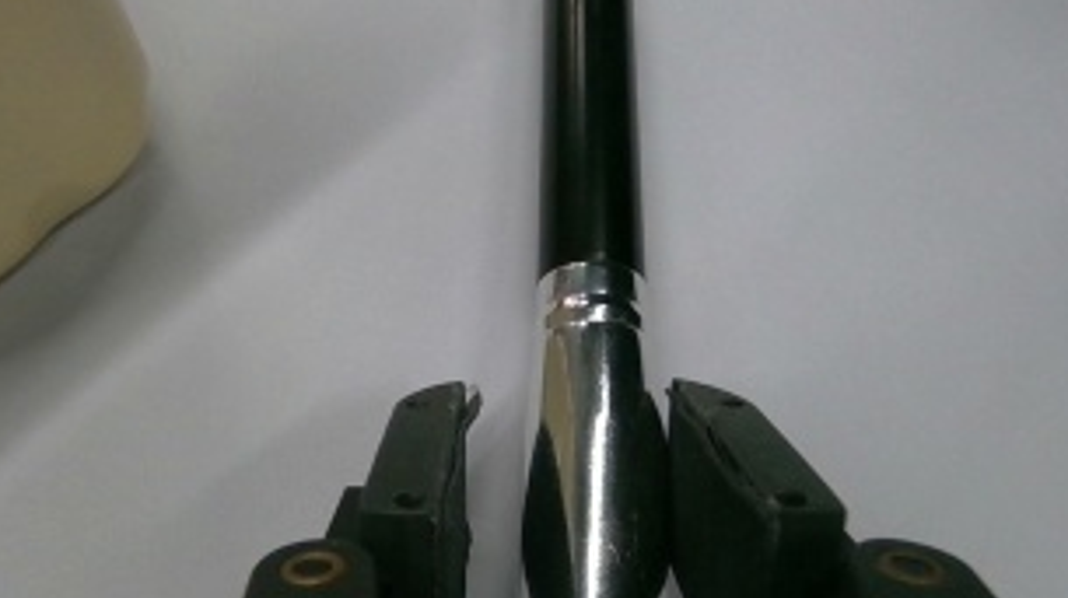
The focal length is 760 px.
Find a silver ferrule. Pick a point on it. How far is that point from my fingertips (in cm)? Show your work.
Where the fingertips would meet: at (556, 452), depth ≈ 11.4 cm
Silver ferrule: at (597, 480), depth ≈ 8.5 cm
Forward = object depth − fingertip depth = 8.5 − 11.4 = -2.9 cm
Right of the fingertips ≈ 0.2 cm
Down from the fingertips ≈ 0.1 cm
Total distance = √(forward² + right² + down²) = √((-2.9)² + 0.2² + 0.1²) = 2.9 cm
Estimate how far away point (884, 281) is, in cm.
12.8
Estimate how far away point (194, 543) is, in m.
0.110
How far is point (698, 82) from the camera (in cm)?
14.3
